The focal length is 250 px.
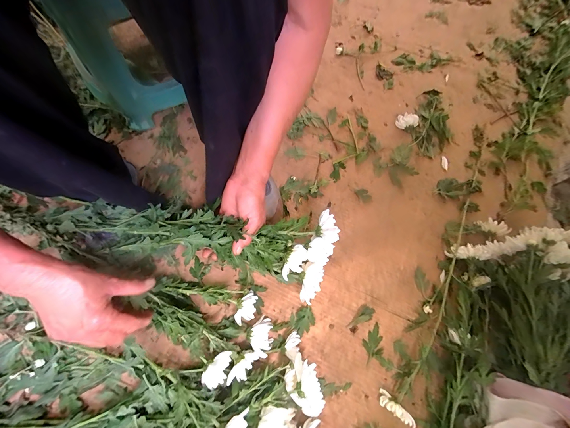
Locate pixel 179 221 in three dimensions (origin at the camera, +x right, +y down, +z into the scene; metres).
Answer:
(-0.171, 0.013, 0.398)

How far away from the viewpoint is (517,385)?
35.9cm

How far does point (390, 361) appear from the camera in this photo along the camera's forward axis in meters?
0.406

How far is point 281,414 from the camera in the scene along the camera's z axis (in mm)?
343

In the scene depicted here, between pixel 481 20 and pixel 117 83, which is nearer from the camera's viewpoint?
pixel 117 83

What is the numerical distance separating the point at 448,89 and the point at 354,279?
558 mm

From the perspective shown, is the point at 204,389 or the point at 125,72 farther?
the point at 125,72

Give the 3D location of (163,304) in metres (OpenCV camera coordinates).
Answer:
(-0.184, 0.137, 0.372)

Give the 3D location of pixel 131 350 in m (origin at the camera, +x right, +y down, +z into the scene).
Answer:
(-0.218, 0.193, 0.350)

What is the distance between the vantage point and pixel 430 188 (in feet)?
1.751

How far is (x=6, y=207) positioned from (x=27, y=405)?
0.297 metres

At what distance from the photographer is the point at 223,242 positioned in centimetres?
38.6

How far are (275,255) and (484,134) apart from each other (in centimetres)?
57.0

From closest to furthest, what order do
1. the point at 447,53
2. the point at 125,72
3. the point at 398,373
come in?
the point at 398,373 → the point at 125,72 → the point at 447,53

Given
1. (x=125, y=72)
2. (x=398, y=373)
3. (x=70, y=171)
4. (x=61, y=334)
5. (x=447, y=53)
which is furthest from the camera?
(x=447, y=53)

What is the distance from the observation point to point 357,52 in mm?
692

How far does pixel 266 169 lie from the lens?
0.375 metres

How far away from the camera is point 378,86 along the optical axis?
64.5 cm

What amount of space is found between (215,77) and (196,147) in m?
0.353

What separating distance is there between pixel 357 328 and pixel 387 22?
86.7 centimetres

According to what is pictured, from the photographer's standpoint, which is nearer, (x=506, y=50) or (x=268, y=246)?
(x=268, y=246)

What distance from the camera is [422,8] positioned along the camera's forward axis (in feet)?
2.584

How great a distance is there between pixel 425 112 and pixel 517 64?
0.337 meters
